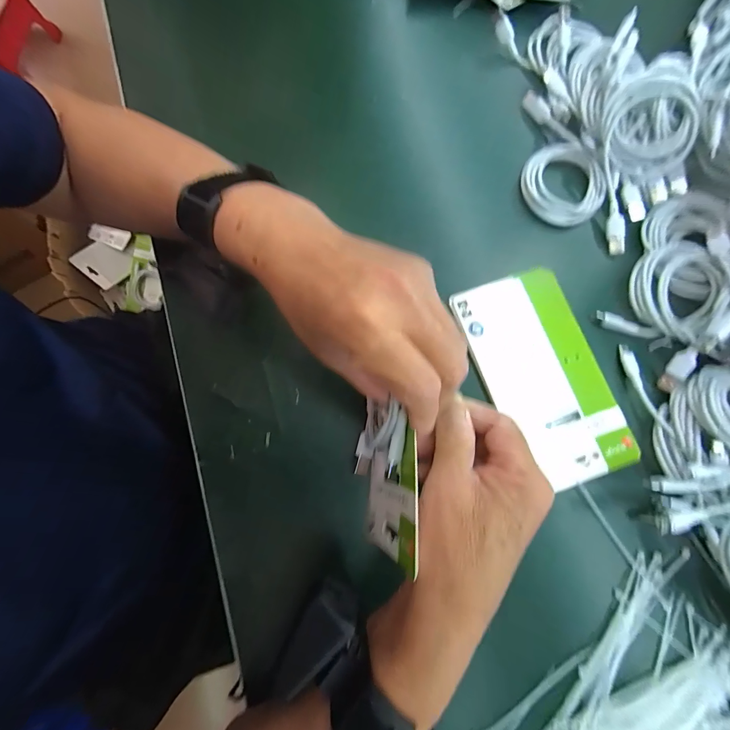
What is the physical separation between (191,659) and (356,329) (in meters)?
0.401

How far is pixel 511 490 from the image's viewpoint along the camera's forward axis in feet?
0.653

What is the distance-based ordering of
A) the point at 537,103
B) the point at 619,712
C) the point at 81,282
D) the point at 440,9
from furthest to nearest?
the point at 81,282
the point at 440,9
the point at 537,103
the point at 619,712

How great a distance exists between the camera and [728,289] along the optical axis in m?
0.294

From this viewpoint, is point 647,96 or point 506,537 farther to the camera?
point 647,96

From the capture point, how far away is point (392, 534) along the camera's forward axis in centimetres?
24.1

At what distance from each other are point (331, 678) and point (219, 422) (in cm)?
19.1

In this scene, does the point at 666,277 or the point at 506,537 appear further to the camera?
the point at 666,277

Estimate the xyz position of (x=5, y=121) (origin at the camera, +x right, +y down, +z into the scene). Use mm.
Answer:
(-228, -154, 226)

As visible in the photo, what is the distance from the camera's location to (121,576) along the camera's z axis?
27.3 cm

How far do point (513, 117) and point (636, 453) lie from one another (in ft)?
1.330

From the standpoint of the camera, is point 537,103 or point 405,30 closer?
point 537,103

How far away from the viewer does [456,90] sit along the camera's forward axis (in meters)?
0.473

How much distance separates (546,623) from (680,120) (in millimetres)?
499

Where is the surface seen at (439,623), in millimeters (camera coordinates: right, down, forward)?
(38, 132, 183)

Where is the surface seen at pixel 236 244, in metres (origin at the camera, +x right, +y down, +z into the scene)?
(-0.077, -0.073, 0.216)

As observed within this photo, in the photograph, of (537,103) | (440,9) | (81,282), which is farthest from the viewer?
(81,282)

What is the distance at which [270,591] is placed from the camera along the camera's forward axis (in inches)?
10.38

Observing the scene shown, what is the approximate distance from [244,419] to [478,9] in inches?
19.69

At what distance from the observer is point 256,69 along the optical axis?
66.2 centimetres

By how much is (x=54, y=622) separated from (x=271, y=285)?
245mm

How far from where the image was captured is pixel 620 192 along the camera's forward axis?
336mm

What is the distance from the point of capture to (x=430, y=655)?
0.181 m
